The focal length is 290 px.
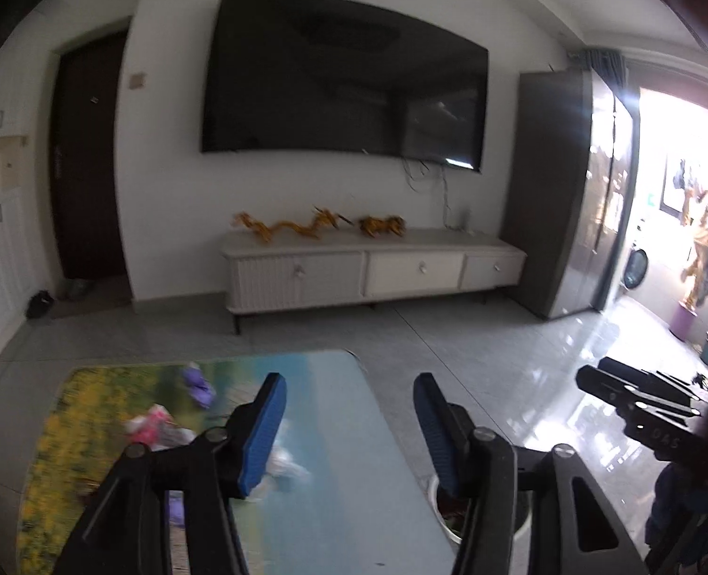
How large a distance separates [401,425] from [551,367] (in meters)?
0.931

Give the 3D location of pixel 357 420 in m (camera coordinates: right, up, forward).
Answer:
(0.005, -0.186, 0.375)

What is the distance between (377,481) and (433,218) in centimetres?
163.5

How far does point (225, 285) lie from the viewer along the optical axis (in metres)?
1.438

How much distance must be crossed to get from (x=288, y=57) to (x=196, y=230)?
950 mm

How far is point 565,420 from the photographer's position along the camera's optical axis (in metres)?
0.883

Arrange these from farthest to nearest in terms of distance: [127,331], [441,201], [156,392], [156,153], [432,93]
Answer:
[441,201] > [432,93] > [127,331] > [156,153] > [156,392]

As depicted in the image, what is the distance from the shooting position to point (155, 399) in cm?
34.9

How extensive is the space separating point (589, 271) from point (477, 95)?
1445mm

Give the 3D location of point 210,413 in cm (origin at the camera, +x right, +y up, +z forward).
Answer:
(-20.7, -17.9, 35.1)

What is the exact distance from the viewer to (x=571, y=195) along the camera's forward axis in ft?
4.368

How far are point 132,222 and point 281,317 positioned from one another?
951 mm

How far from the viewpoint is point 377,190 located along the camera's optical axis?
1.508m

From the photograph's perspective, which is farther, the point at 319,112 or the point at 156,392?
the point at 319,112

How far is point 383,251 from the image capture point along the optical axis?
134.4 cm

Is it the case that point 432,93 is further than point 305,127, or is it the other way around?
point 432,93

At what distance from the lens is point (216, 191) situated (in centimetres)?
121.6

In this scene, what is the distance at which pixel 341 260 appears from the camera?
1288 mm

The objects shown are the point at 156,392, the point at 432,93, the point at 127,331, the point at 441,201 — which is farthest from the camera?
the point at 441,201

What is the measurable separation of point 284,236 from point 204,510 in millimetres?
1339

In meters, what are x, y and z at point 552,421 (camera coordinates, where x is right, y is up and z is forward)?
(0.822, -0.537, 0.886)

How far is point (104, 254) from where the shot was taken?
155.7cm

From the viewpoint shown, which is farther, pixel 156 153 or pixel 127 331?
pixel 127 331
